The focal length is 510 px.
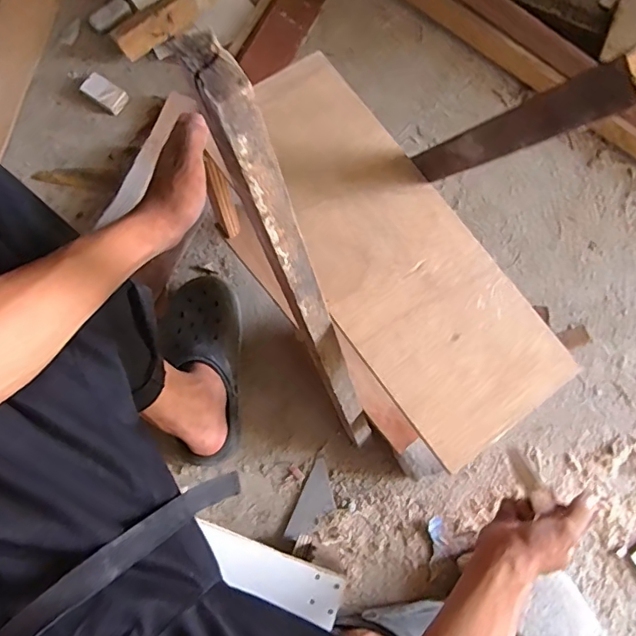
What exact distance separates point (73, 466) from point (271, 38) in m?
0.788

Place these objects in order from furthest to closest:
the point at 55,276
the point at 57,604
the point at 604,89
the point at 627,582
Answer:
the point at 627,582, the point at 55,276, the point at 57,604, the point at 604,89

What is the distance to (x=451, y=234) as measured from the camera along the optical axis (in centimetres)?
47.6

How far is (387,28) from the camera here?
95.6cm

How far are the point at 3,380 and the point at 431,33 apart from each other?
36.67 inches

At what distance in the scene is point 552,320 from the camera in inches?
32.04

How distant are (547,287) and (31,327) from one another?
734 millimetres

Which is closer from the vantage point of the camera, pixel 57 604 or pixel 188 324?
pixel 57 604

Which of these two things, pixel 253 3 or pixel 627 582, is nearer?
pixel 627 582

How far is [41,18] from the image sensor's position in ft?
3.052

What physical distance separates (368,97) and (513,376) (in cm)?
63.3

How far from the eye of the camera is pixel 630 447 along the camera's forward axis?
2.462ft

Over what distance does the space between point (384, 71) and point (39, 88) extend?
0.598m

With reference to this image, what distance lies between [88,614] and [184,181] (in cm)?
35.7

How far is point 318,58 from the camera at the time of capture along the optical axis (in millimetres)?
520

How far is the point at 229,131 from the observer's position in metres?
0.264

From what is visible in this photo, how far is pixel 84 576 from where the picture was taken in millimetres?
356

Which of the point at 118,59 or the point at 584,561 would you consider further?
the point at 118,59

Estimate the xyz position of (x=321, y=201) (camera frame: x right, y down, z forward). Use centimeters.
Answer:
(0.3, -10.6, 47.5)

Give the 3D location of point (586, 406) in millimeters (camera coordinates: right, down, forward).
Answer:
(416, 138, 773)

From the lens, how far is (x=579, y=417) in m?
0.769

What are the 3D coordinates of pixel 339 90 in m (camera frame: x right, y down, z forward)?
(0.021, -0.220, 0.505)

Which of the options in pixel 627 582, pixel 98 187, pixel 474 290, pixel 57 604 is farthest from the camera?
pixel 98 187
